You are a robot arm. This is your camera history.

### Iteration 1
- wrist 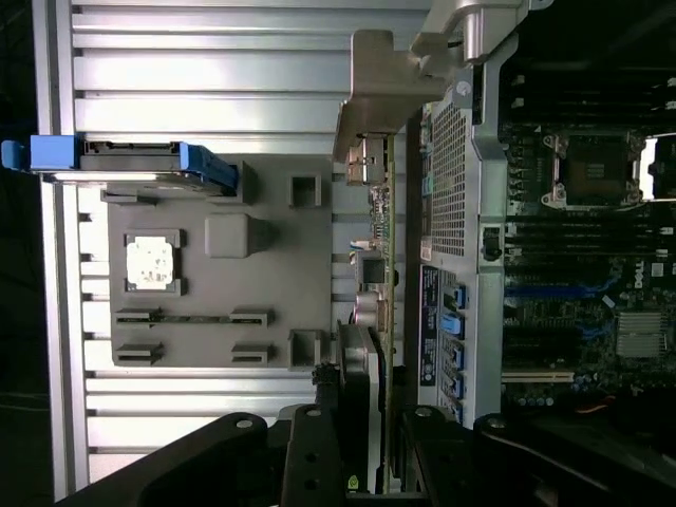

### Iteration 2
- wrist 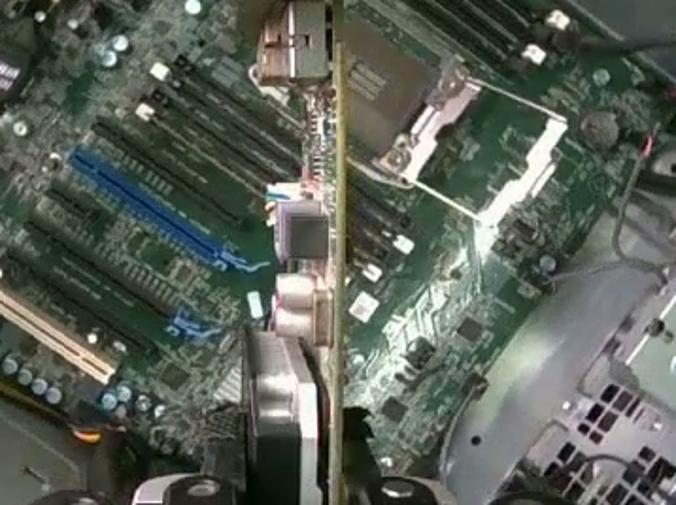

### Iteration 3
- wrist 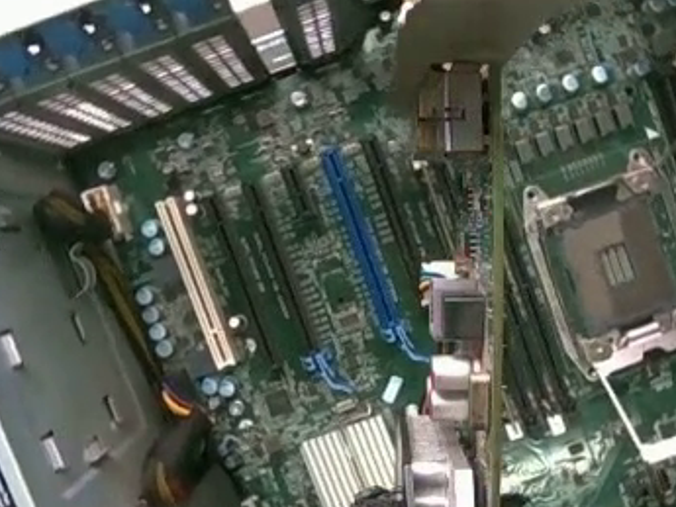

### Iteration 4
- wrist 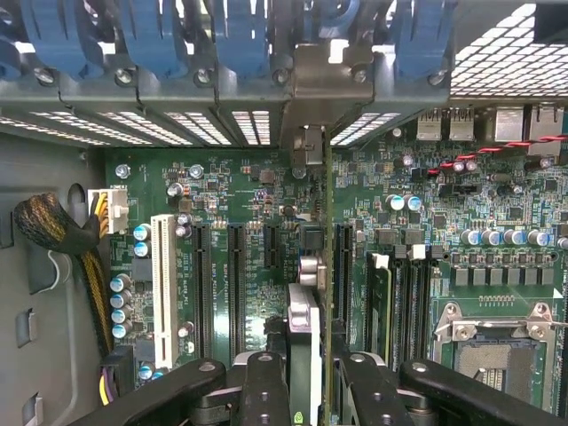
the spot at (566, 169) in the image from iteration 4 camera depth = 205mm
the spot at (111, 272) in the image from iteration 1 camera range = 407mm
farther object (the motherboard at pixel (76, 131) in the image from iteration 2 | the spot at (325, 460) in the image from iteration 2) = the motherboard at pixel (76, 131) in the image from iteration 2
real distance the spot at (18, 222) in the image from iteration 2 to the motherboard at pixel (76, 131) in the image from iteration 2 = 56mm
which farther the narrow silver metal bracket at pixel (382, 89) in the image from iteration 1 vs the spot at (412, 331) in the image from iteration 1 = the spot at (412, 331) in the image from iteration 1
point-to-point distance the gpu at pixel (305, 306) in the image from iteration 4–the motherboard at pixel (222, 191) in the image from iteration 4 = 92mm
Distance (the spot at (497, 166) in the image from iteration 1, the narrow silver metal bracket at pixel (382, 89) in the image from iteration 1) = 162mm
